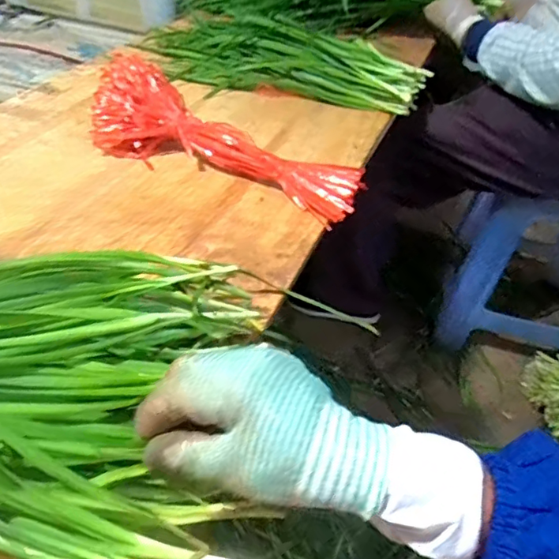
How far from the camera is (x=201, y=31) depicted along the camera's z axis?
851 millimetres

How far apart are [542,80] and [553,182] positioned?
0.859 feet

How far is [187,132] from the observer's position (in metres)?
0.592

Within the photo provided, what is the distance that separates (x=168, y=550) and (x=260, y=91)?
0.649 m

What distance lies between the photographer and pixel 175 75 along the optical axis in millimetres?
797

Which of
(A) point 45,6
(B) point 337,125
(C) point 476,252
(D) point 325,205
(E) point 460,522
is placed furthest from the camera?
(A) point 45,6

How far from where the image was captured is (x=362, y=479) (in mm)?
265

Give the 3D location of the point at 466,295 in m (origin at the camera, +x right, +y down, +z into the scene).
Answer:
(0.440, 0.038, 1.265)

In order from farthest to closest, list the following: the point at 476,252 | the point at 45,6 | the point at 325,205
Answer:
1. the point at 45,6
2. the point at 476,252
3. the point at 325,205

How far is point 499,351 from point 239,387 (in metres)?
1.203

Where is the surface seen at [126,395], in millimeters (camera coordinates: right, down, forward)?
(-89, 68, 312)

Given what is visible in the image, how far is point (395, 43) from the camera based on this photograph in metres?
1.040

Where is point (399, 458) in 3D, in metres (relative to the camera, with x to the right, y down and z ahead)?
(0.062, 0.093, 0.278)

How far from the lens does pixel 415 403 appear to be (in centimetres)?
117.6

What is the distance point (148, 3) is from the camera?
162.2 cm

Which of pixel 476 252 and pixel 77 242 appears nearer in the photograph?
pixel 77 242

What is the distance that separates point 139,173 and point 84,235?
12.5cm

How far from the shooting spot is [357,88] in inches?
30.18

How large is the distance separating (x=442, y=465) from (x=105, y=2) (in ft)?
5.768

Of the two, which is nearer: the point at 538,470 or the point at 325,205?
the point at 538,470

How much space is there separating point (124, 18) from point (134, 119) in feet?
4.182

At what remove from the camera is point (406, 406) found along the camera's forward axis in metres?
1.172

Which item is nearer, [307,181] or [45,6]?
[307,181]
